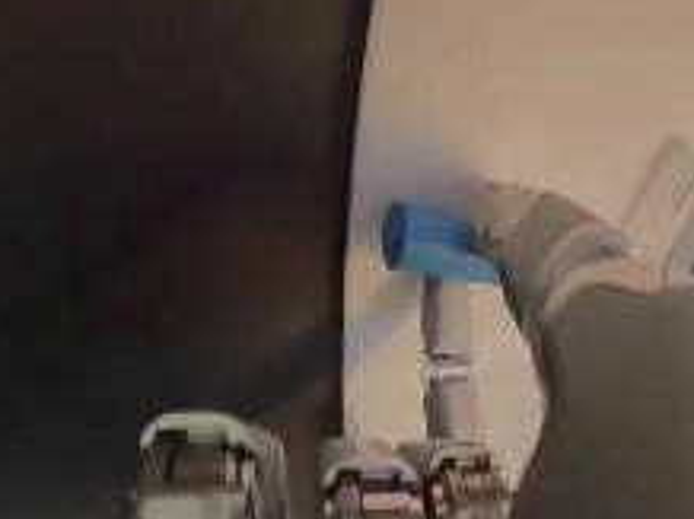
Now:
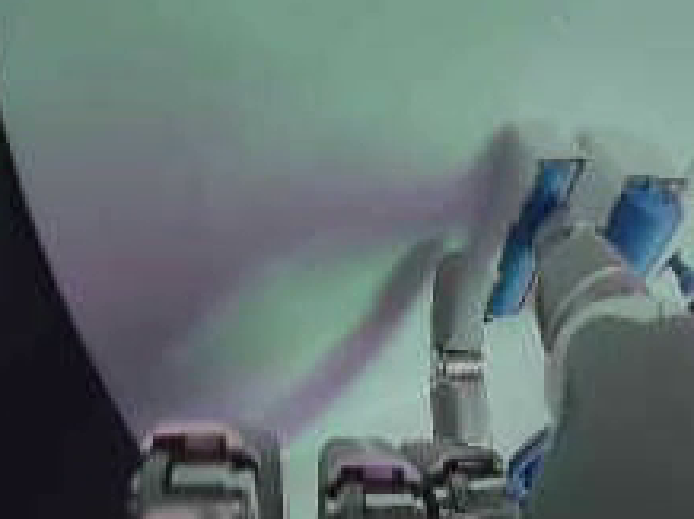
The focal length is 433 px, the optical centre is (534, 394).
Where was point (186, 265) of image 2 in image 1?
[439, 182]
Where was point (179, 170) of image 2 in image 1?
[464, 104]
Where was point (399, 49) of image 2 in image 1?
[626, 61]
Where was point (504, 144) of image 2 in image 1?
[668, 146]
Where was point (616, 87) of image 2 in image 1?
out of view
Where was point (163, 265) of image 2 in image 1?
[423, 176]
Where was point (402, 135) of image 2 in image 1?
[610, 124]
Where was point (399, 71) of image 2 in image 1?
[621, 77]
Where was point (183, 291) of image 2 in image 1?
[428, 202]
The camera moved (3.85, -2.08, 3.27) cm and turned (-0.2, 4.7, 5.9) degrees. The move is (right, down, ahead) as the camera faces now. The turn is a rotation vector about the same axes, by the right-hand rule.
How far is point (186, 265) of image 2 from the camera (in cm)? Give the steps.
Match in image 1: (439, 182)
Lens distortion: too large to triangulate
Depth ≈ 7.7 cm
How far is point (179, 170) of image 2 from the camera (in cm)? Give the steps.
Match in image 1: (464, 104)
Lens distortion: too large to triangulate
Depth ≈ 6.4 cm
